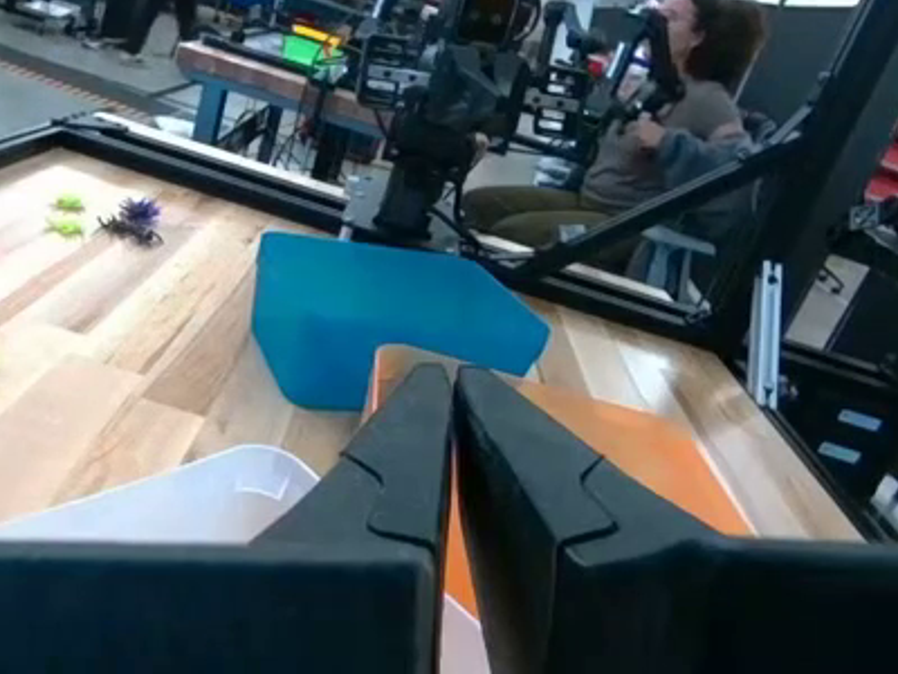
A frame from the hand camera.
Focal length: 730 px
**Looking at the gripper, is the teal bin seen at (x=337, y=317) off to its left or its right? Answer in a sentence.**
The side of the gripper that the teal bin is on is the left.

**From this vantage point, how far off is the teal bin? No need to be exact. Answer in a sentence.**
The estimated depth of the teal bin from the camera is 424 millimetres.

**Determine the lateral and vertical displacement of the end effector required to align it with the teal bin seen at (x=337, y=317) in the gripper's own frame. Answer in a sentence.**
Aligning the claw with the teal bin seen at (x=337, y=317) in the tool frame takes 42 millimetres left and 113 millimetres down.

